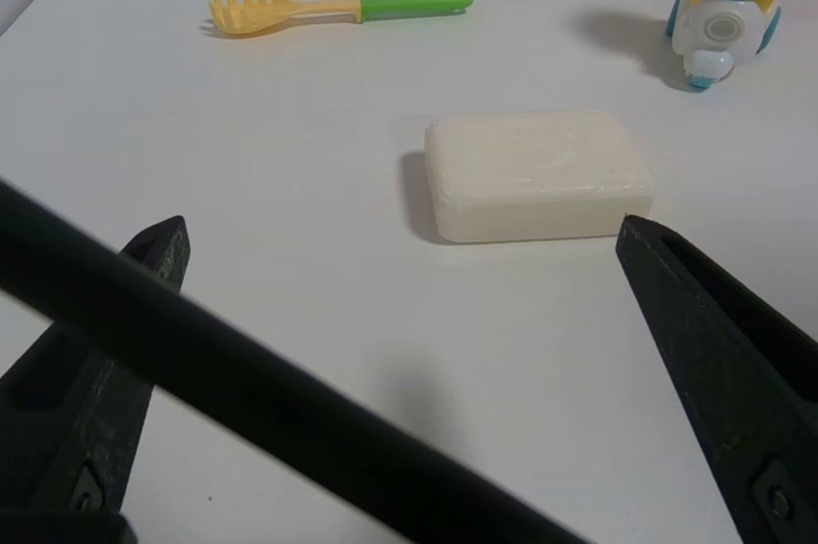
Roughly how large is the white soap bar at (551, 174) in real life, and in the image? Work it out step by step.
Real size ~ 8.6 cm
Opposite edges: (430, 181), (647, 170)
Size in pixels = sqrt((647 - 430)**2 + (181 - 170)**2) = 217 px
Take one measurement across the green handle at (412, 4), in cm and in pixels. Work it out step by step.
Real size ~ 7.4 cm
Opposite edges: (361, 8), (472, 0)
Size in pixels = sqrt((472 - 361)**2 + (8 - 0)**2) = 111 px
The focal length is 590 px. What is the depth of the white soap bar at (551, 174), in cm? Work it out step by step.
Depth = focal length * real size / size in pixels = 590 * 8.6 / 217 = 23.4 cm
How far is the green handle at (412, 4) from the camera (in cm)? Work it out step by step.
Depth = focal length * real size / size in pixels = 590 * 7.4 / 111 = 39.3 cm
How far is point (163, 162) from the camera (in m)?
0.292
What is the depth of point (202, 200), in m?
0.270
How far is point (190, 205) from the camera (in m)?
0.268
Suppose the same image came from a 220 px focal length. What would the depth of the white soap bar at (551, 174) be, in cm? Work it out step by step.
Depth = focal length * real size / size in pixels = 220 * 8.6 / 217 = 8.7 cm
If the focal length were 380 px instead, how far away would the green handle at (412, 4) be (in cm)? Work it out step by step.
Depth = focal length * real size / size in pixels = 380 * 7.4 / 111 = 25.3 cm
